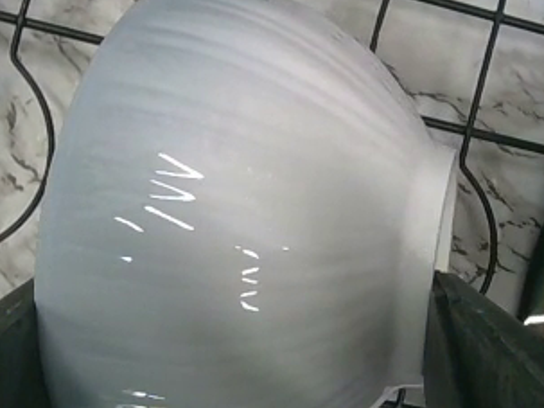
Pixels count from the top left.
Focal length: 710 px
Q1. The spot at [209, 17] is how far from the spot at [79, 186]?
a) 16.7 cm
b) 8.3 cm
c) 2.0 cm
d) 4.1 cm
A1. d

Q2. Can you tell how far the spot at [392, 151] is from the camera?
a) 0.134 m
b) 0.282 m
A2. a

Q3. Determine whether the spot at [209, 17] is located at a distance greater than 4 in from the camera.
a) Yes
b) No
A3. a

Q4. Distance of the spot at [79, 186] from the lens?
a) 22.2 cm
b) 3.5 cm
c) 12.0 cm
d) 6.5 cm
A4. c

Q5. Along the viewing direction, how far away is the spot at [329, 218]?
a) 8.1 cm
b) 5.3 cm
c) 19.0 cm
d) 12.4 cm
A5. d

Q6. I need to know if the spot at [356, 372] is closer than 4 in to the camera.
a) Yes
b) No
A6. b

